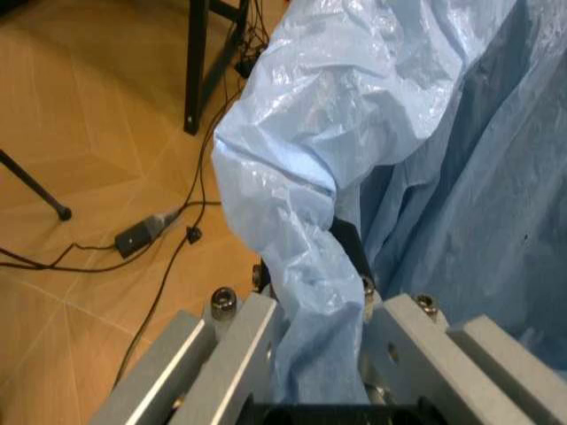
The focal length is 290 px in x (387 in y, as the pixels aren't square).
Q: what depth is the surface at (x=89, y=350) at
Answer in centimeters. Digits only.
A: 71.0
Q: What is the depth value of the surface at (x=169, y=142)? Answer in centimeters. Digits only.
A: 113.5
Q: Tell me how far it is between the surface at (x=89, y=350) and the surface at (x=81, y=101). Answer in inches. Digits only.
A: 30.2
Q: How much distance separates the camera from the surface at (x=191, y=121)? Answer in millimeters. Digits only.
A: 1145
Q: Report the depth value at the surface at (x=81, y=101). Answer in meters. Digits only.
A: 1.105
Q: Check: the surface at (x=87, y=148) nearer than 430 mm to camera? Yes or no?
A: no
